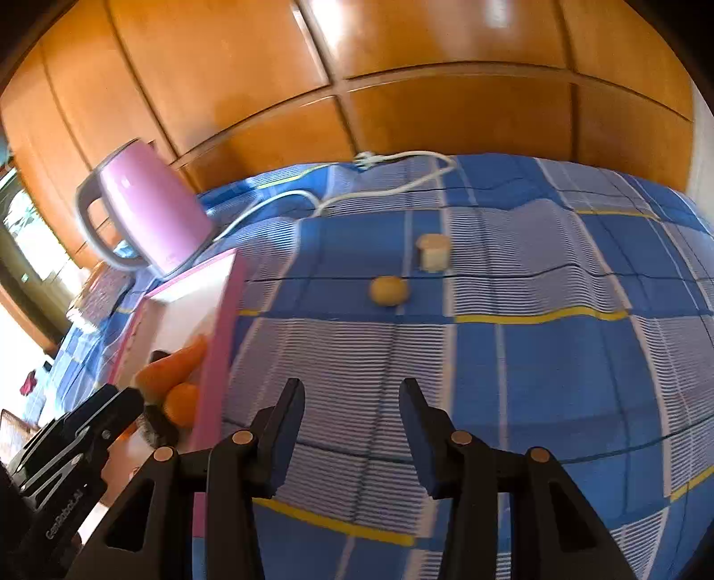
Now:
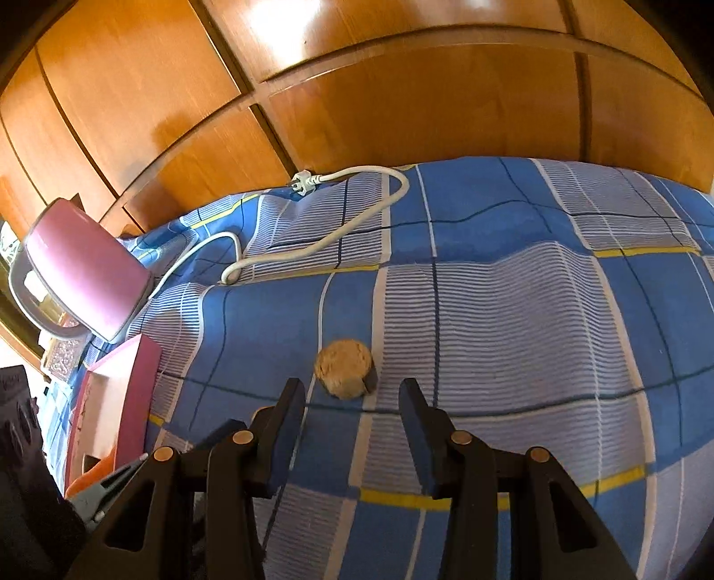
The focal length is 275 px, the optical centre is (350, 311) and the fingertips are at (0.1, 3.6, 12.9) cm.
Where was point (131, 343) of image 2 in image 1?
[223, 257]
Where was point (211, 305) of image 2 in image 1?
[307, 228]
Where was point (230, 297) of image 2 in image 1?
[325, 224]
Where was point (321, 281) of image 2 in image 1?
[399, 215]
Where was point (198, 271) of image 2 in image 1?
[280, 212]
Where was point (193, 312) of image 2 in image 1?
[285, 235]
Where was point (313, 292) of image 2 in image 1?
[394, 221]
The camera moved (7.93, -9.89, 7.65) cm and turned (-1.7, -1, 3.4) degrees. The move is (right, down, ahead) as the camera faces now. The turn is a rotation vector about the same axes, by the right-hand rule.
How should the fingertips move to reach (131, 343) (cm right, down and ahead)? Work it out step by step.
In image 1: (223, 257)
Lens distortion: too large to triangulate
Estimated depth ~ 23.1 cm
Right of the camera ~ -24.2 cm
Down from the camera ~ 3.5 cm
Offset = (right, down, depth) - fingertips = (-24.2, 3.5, 23.1) - (0.1, 3.6, 12.9) = (-24.3, -0.1, 10.2) cm
Between the fingers? no
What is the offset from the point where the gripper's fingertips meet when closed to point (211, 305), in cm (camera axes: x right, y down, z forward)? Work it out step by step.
In image 1: (307, 228)
Lens distortion: too large to triangulate
Estimated depth ~ 23.2 cm
Right of the camera ~ -12.9 cm
Down from the camera ~ -0.6 cm
Offset = (right, down, depth) - fingertips = (-12.9, -0.6, 23.2) - (0.1, 3.6, 12.9) = (-13.0, -4.2, 10.3) cm
Between the fingers? no
